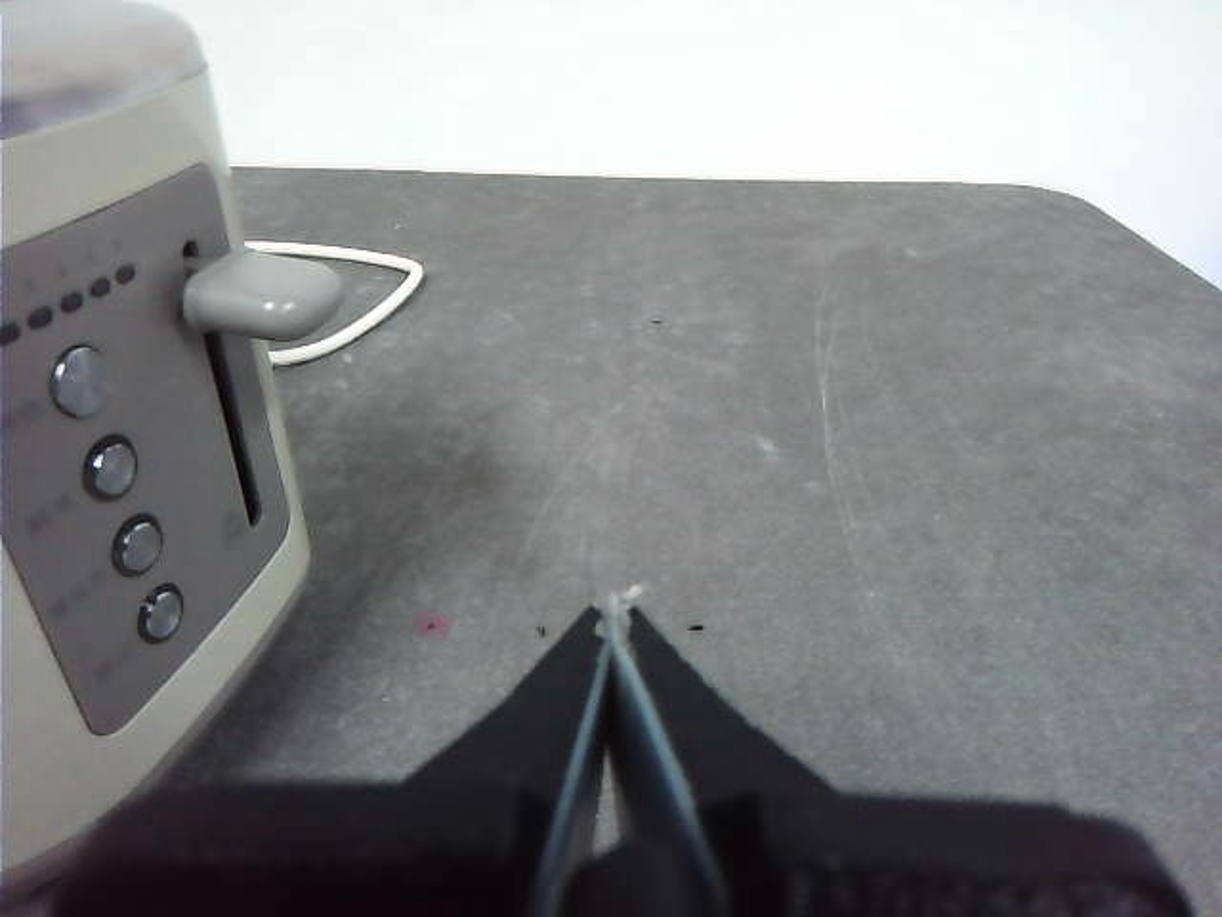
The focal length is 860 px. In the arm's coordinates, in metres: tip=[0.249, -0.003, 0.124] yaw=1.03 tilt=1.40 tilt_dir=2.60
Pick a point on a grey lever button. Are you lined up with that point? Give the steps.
Grey lever button: pixel (252, 295)
Going straight down, the gripper lands: below the picture
Gap right in the picture ≈ -0.083 m
Gap up in the picture ≈ 0.081 m
Picture right, in the arm's axes = (cos(yaw), sin(yaw)) = (cos(1.03), sin(1.03)) = (0.515, 0.857)
Picture up, in the arm's axes = (-sin(yaw), cos(yaw)) = (-0.857, 0.515)
Move = gap right × picture right + gap up × picture up = -0.083 × (0.515, 0.857) + 0.081 × (-0.857, 0.515) = (-0.112, -0.029) m
Target = tip + move = (0.249, -0.003) + (-0.112, -0.029) = (0.137, -0.032) m
Length of the move = √((-0.112)² + (-0.029)²) = 0.116 m
Lined up (within 0.02 m)? 0.116 ≥ 0.02, so no
